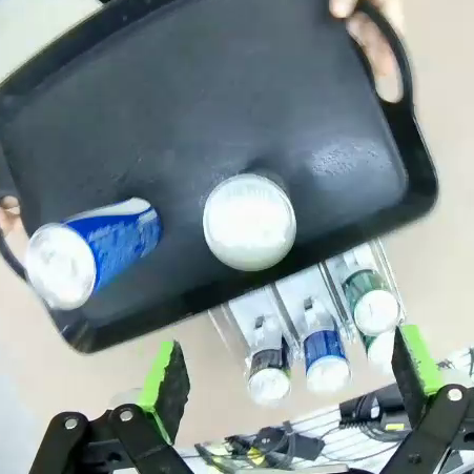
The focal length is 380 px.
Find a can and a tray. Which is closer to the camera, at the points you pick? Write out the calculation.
Can: at (372, 303), depth ≈ 38.2 cm
Tray: at (206, 77), depth ≈ 31.7 cm
Depths: 31.7 < 38.2
Closer to the camera: tray
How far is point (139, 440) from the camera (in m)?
0.084
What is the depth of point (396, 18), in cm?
26.7
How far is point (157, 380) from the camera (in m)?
0.111
